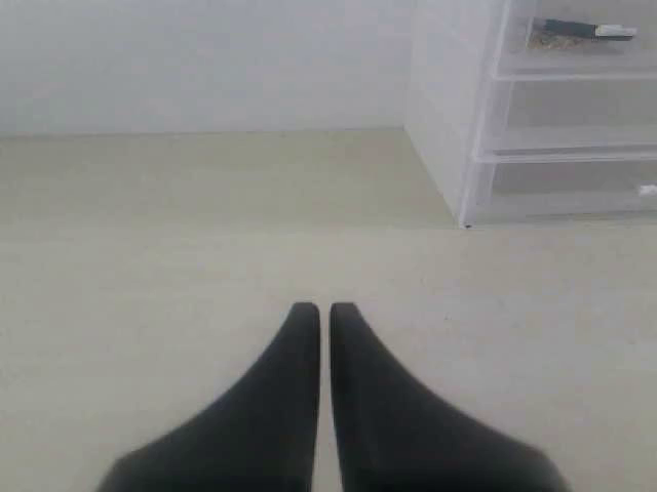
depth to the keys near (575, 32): 404 mm
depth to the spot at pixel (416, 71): 621 mm
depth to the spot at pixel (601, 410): 328 mm
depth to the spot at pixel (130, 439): 302 mm
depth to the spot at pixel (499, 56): 402 mm
